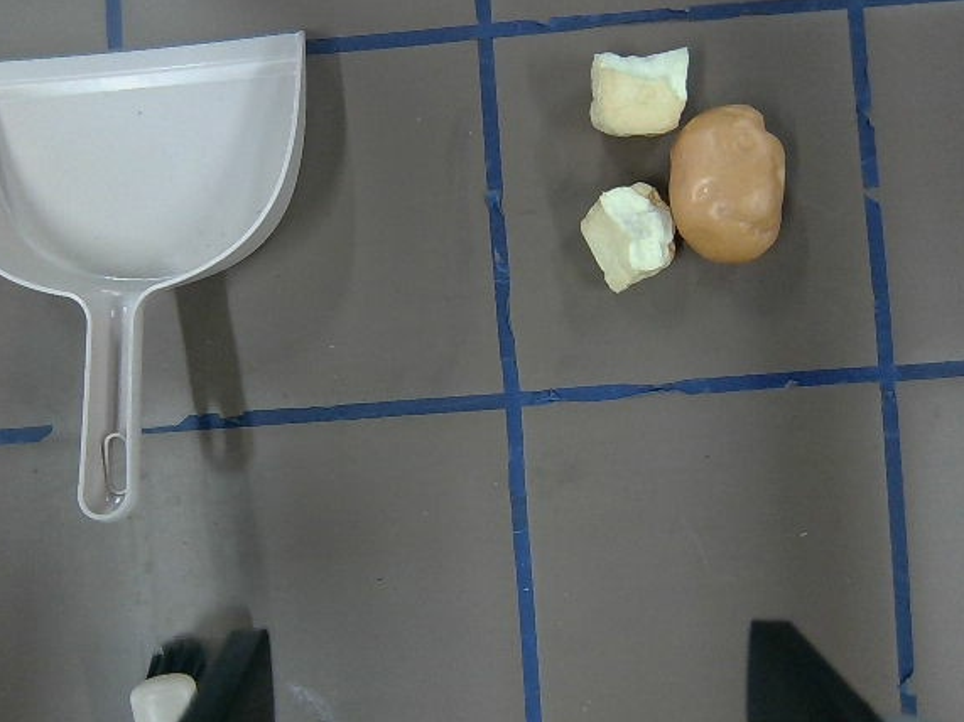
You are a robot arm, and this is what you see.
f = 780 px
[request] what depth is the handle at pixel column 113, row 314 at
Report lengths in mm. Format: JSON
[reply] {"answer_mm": 454}
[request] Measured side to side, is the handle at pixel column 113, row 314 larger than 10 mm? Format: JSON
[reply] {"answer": true}
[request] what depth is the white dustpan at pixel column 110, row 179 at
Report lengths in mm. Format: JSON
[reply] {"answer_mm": 511}
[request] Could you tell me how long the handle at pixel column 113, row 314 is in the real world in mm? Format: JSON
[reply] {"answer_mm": 130}
